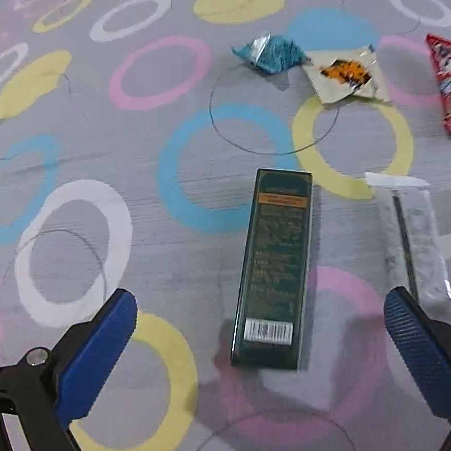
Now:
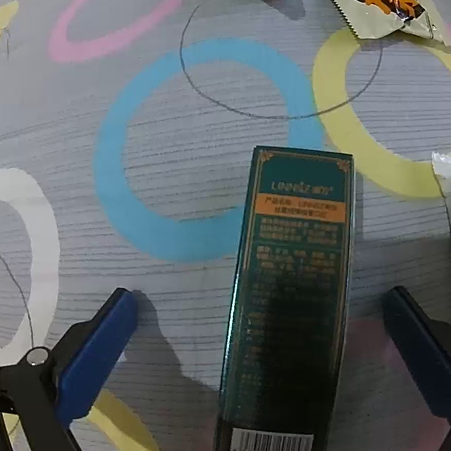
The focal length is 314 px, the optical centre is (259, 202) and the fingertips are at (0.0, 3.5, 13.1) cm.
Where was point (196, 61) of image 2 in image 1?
[220, 118]
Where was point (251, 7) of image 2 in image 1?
[254, 81]
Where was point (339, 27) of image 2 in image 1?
[310, 95]
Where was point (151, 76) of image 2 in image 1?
[191, 126]
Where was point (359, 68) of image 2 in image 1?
[322, 122]
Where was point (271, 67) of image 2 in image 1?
[267, 123]
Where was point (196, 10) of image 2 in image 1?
[218, 81]
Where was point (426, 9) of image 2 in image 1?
[373, 76]
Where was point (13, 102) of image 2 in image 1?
[85, 133]
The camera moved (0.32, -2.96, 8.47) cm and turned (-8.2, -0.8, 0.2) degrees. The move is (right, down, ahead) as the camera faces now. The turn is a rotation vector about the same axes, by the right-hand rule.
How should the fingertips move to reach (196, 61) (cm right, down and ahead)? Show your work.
In image 1: (220, 118)
Lens distortion: too large to triangulate
Estimated depth ~ 13.8 cm
Right of the camera ~ -3.0 cm
Down from the camera ~ -6.8 cm
Offset = (right, down, depth) - fingertips = (-3.0, -6.8, 13.8) - (0.0, 3.5, 13.1) = (-3.0, -10.3, 0.7) cm
Is that point where the fingertips would close? no
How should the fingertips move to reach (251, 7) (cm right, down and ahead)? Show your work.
In image 1: (254, 81)
Lens distortion: too large to triangulate
Estimated depth ~ 15.0 cm
Right of the camera ~ -0.5 cm
Down from the camera ~ -10.8 cm
Offset = (right, down, depth) - fingertips = (-0.5, -10.8, 15.0) - (0.0, 3.5, 13.1) = (-0.5, -14.3, 1.9) cm
Is that point where the fingertips would close? no
